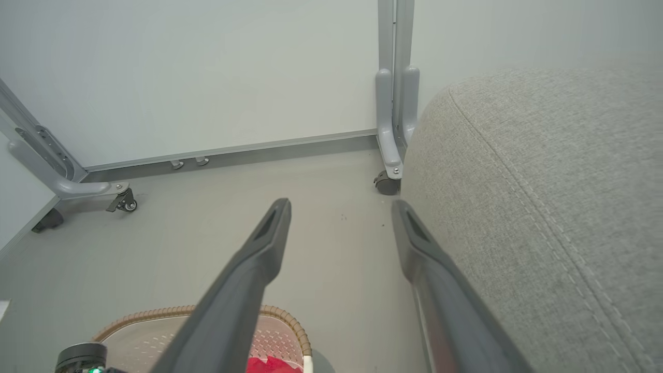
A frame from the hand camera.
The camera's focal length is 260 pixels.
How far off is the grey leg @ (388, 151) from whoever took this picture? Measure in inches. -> In this image, the depth of the grey leg @ (388, 151) is roughly 25.2 inches.
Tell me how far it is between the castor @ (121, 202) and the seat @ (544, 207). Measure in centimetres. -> From the castor @ (121, 202) to the seat @ (544, 207) it is 88.4 centimetres.
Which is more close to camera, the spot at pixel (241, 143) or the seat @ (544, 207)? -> Between the spot at pixel (241, 143) and the seat @ (544, 207), the one that comes first in depth is the seat @ (544, 207).
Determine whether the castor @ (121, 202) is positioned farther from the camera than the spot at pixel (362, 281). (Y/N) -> Y
